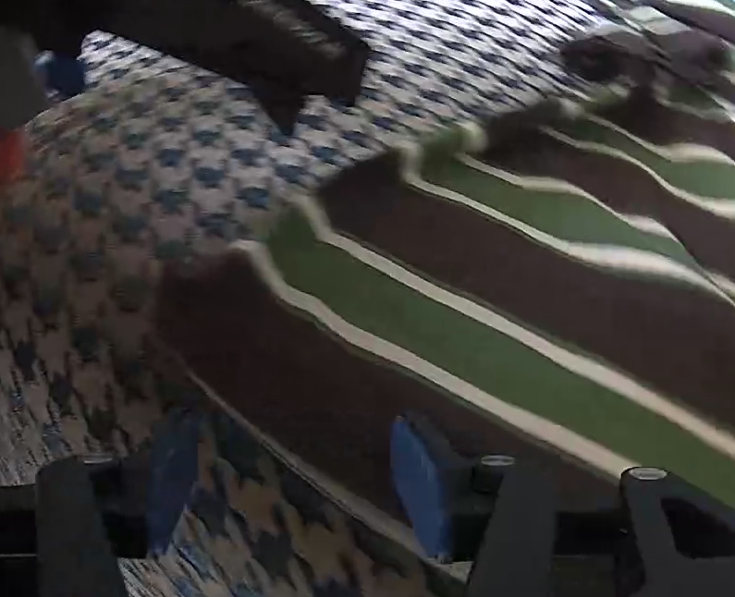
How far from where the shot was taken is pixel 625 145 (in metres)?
0.300

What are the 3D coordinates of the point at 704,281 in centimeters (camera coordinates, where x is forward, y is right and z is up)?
(22.9, 12.2, 0.5)

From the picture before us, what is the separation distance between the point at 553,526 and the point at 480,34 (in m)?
0.374

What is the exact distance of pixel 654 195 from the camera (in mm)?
271

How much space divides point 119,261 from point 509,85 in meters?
0.232

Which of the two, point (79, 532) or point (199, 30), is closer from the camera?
point (79, 532)

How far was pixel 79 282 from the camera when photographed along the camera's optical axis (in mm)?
228

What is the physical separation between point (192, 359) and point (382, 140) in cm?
13.9

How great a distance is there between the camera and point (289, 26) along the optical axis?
173 mm

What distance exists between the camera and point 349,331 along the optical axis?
211 mm

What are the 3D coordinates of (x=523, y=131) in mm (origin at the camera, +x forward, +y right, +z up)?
(303, 72, 75)

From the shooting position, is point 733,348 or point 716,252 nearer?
point 733,348

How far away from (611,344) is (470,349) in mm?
47

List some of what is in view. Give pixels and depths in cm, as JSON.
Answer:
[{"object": "striped shirt", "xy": [609, 290], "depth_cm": 22.6}]

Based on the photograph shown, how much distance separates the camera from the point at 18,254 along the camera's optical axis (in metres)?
0.240

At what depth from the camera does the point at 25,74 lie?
16.0cm

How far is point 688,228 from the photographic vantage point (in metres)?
0.256

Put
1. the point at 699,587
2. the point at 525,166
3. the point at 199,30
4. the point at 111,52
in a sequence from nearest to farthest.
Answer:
the point at 699,587
the point at 199,30
the point at 525,166
the point at 111,52
